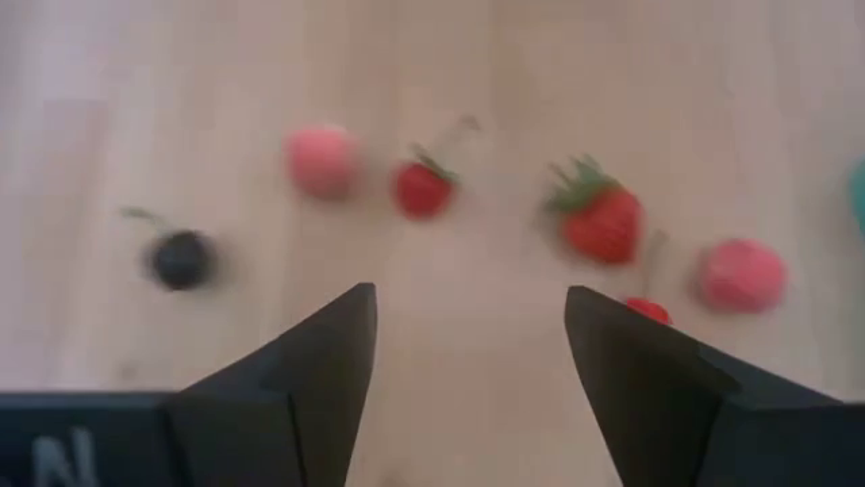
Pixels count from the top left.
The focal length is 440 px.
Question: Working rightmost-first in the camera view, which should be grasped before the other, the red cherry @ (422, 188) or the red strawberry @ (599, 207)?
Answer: the red strawberry

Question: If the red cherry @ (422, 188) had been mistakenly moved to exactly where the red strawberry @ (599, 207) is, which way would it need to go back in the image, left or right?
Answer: left

